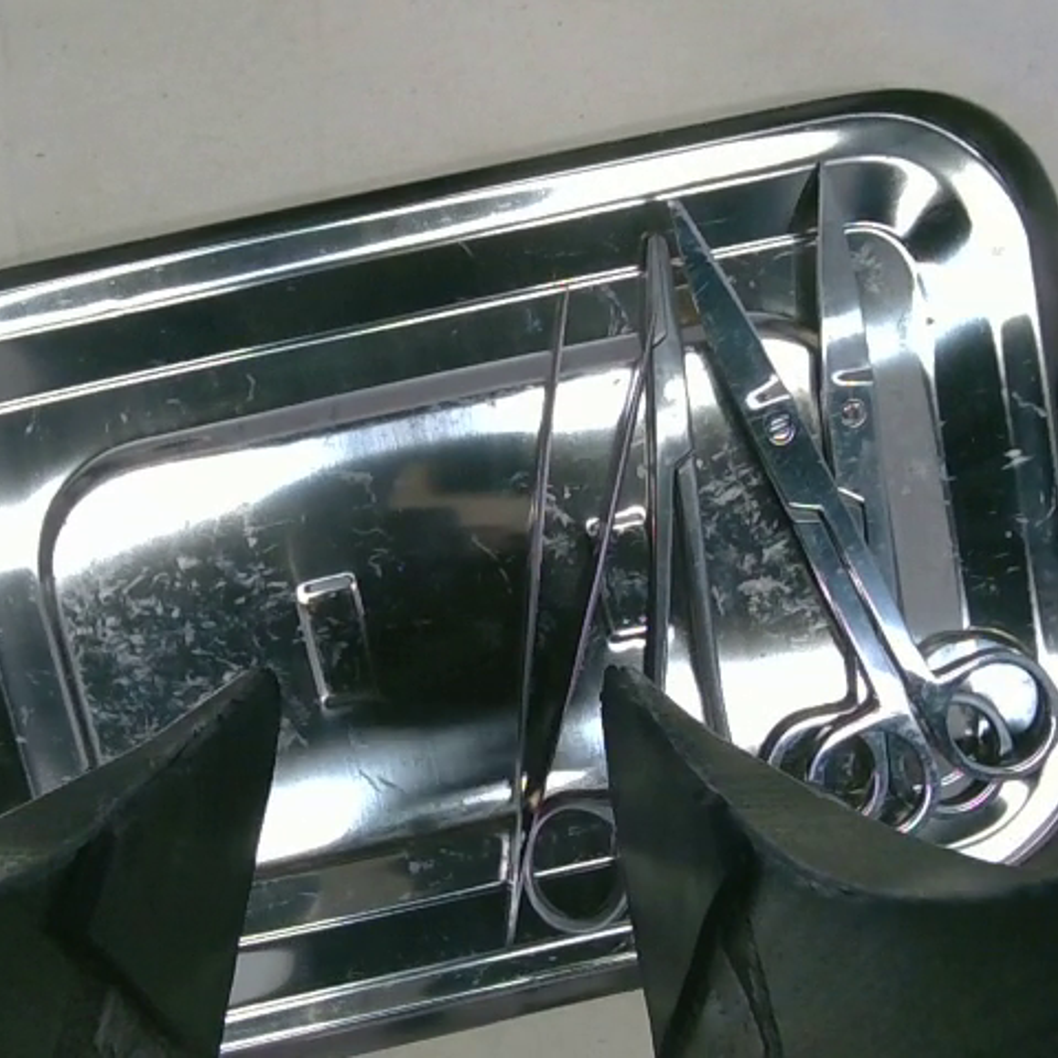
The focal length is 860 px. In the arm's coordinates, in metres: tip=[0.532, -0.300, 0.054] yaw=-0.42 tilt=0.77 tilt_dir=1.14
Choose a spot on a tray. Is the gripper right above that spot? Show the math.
Tray: at (95, 483)
Going straight down, the gripper lands at: (445, 646)
Error right in the picture ≈ -0.069 m
Error up in the picture ≈ 0.033 m
Picture right, in the arm's axes = (cos(yaw), sin(yaw)) = (cos(-0.42), sin(-0.42)) = (0.913, -0.408)
Picture up, in the arm's axes = (-sin(yaw), cos(yaw)) = (0.408, 0.913)
Move = error right · picture right + error up · picture up = -0.069 · (0.913, -0.408) + 0.033 · (0.408, 0.913) = (-0.050, 0.058) m
New position = tip + move = (0.532, -0.300) + (-0.050, 0.058) = (0.482, -0.242) m
Length of the move = √((-0.050)² + 0.058²) = 0.077 m
Lined up (within 0.02 m)? 0.077 ≥ 0.02, so no
